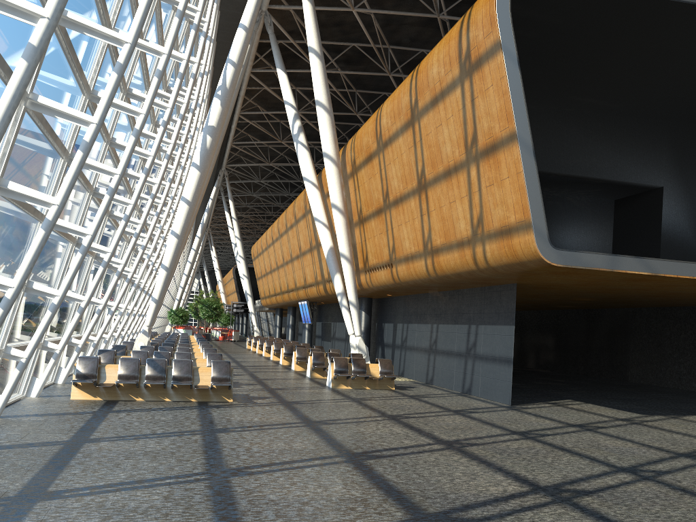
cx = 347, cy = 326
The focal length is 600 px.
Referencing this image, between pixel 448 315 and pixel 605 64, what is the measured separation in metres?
7.88

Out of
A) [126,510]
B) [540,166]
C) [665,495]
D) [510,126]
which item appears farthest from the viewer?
[540,166]

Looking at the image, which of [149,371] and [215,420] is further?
[149,371]

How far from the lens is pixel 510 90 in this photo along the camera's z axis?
10.7 meters

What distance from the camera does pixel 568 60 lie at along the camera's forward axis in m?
14.2

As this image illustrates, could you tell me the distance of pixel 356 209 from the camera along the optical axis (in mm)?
20317

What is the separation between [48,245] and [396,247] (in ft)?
31.5

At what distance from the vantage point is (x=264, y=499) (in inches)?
232

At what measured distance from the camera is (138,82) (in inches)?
552

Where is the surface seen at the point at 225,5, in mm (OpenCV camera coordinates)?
(-4782, -12509, 23355)

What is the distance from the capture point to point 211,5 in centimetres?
1564

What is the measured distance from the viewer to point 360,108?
4384cm

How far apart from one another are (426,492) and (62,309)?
10.4m

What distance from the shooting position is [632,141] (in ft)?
60.1

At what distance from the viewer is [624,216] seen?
20.3 meters

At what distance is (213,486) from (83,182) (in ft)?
26.0

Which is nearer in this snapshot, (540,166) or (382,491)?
(382,491)

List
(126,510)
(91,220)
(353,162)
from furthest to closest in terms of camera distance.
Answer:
(353,162) > (91,220) > (126,510)

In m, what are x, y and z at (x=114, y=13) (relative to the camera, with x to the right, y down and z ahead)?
(-3.92, -5.24, 10.05)

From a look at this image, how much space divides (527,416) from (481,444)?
13.3 feet

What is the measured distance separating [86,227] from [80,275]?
1.56 metres

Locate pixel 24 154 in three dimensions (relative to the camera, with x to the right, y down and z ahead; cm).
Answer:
(-432, -229, 799)

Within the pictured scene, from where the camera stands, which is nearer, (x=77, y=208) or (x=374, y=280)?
(x=77, y=208)
